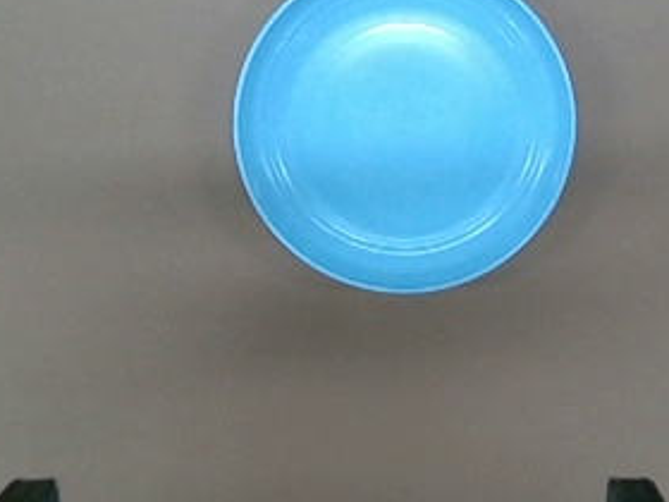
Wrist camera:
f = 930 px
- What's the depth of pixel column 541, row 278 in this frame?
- Pixel column 541, row 278 sits about 57 cm away.
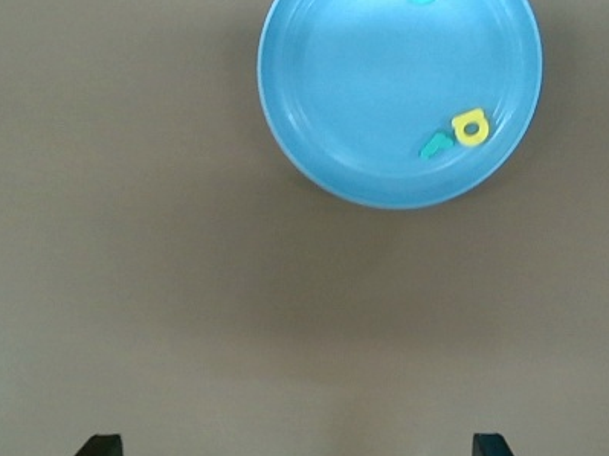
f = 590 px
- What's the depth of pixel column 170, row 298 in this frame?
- Pixel column 170, row 298 sits about 56 cm away.
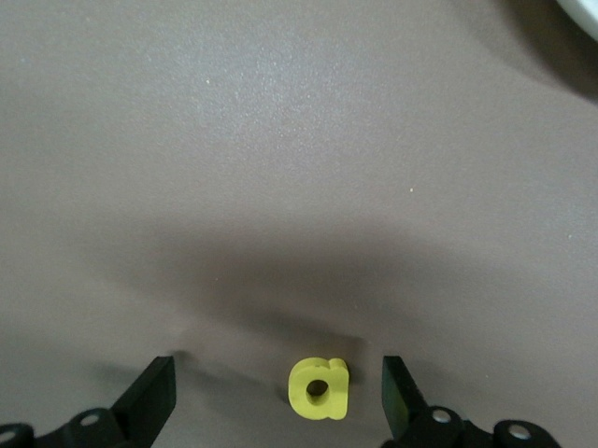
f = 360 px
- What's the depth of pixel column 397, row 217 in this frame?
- Pixel column 397, row 217 sits about 15 cm away.
